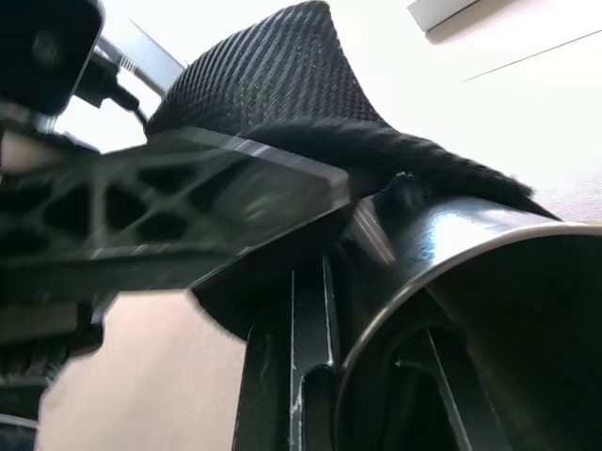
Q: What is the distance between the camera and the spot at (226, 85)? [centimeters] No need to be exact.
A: 9 cm.
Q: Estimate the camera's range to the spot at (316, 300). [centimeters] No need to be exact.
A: 6 cm.
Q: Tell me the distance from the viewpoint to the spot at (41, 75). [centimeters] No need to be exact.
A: 9 cm.
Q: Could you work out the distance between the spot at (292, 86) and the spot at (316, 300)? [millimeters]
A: 53 mm.
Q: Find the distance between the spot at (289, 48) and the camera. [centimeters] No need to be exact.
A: 9 cm.
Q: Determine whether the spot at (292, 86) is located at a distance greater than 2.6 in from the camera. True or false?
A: True.
